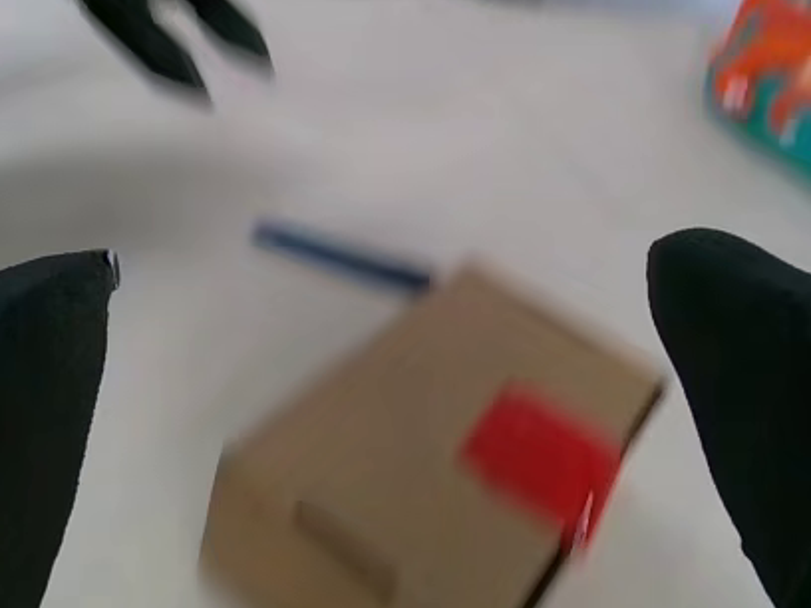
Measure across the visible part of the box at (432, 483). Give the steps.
Actual size ≈ 9.2 cm
Edges: (306, 391), (554, 573)
Size in the image = √((554 - 306)² + (573 - 391)²) = 308 px
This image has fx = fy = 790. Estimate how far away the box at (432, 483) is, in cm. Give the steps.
Distance from the camera = focal length · actual size / size in the image = 790 · 9.2 / 308 = 23.6 cm
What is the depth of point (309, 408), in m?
0.251
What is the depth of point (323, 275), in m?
0.396
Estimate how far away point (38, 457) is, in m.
0.077
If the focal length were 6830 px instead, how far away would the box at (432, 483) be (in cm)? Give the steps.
Distance from the camera = focal length · actual size / size in the image = 6830 · 9.2 / 308 = 204.0 cm
